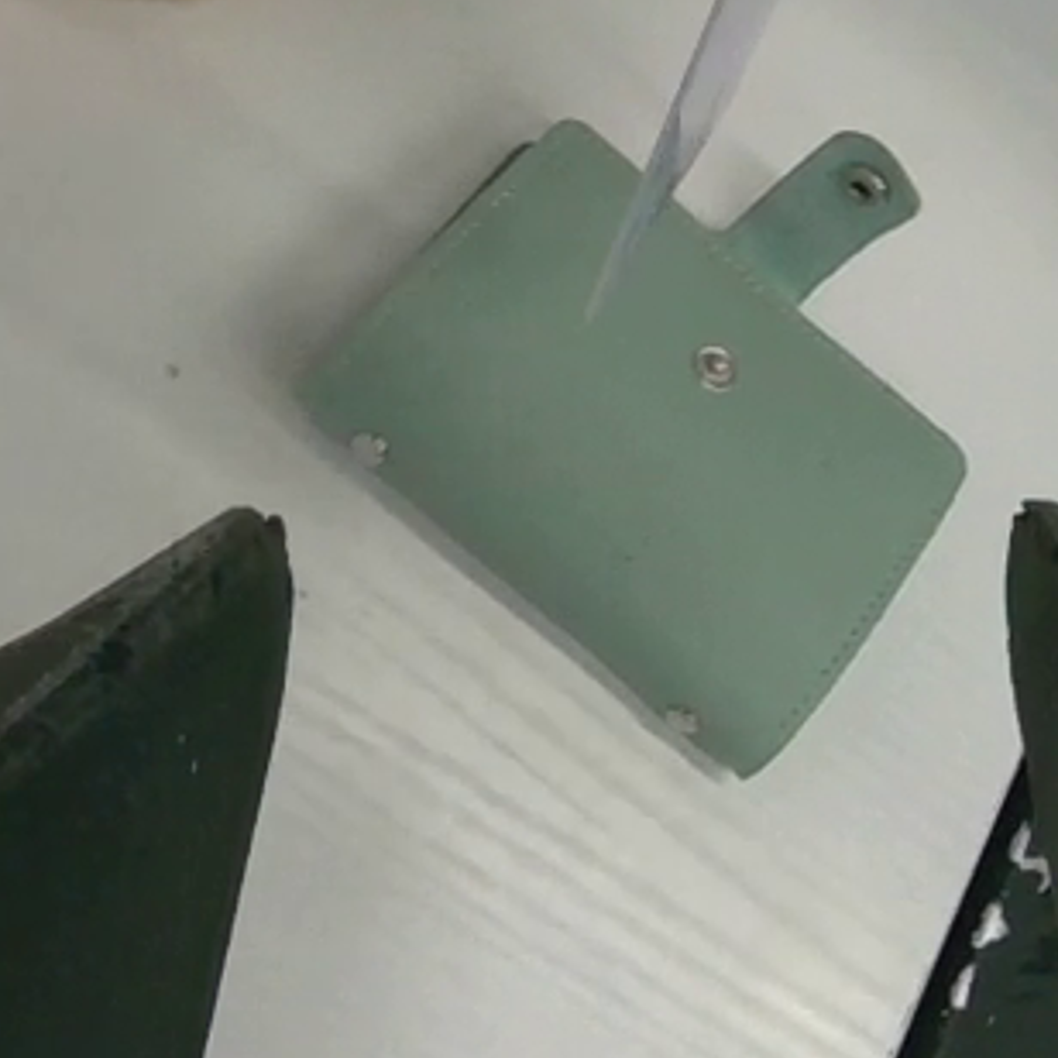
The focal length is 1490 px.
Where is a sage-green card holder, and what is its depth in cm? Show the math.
Position in the image: (664, 462)
Opposite edges: (516, 595), (890, 160)
Size in the image = sqrt((890 - 516)^2 + (595 - 160)^2) = 574 px
Actual size: about 10.5 cm
Distance from the camera = focal length * actual size / size in the image = 1490 * 10.5 / 574 = 27.3 cm
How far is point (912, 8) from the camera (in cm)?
34.8
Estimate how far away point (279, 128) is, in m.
0.275
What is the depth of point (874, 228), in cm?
28.4
